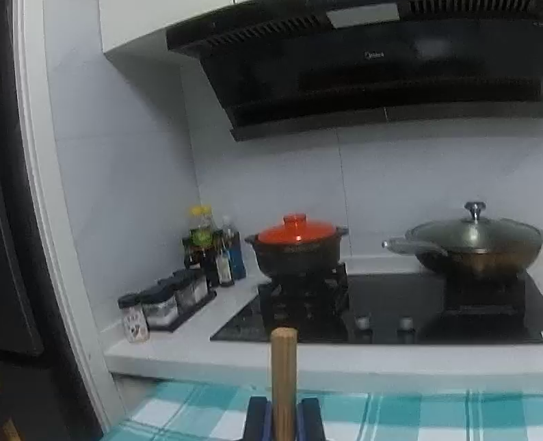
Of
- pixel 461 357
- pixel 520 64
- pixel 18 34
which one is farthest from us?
pixel 520 64

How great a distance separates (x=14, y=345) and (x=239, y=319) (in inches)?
25.12

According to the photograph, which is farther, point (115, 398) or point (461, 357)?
point (115, 398)

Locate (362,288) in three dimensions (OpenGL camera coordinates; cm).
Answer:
(23.5, -17.2, -106.1)

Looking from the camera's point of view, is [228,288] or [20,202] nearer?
[20,202]

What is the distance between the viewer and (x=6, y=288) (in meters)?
0.908

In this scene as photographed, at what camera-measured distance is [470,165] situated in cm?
106.9

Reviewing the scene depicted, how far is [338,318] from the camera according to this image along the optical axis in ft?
2.939

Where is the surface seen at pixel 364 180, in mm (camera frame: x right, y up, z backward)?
(266, 118, -1189)

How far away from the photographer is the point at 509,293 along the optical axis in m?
0.785

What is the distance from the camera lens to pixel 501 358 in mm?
618

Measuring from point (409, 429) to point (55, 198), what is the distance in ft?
2.651

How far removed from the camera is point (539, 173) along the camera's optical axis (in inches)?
39.13

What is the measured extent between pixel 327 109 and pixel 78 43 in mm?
659

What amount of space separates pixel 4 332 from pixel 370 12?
4.005ft

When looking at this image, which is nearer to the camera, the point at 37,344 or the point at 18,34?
the point at 18,34

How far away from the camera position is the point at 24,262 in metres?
0.828

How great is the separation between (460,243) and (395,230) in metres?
0.413

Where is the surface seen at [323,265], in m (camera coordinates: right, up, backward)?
(0.119, -0.103, -0.963)

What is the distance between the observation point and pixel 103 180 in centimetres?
96.4

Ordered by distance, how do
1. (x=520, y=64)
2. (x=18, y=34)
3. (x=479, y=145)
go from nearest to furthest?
(x=18, y=34) < (x=520, y=64) < (x=479, y=145)

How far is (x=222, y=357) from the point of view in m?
0.802

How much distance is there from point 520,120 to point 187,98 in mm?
1011
